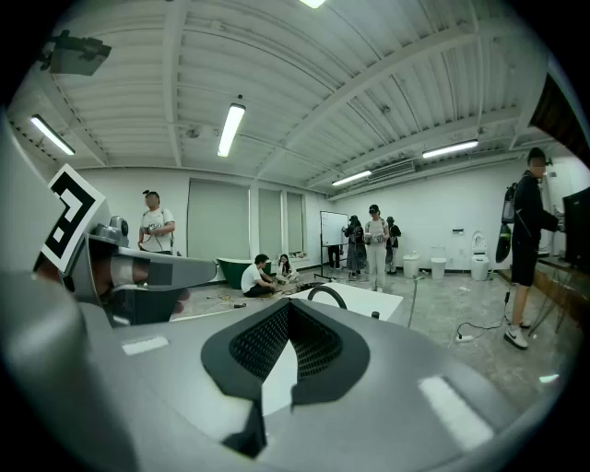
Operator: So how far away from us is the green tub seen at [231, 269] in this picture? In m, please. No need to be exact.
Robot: 2.6m.
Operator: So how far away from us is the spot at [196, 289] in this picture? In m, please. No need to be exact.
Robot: 2.5m.
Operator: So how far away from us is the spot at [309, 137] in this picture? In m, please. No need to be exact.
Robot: 2.3m.
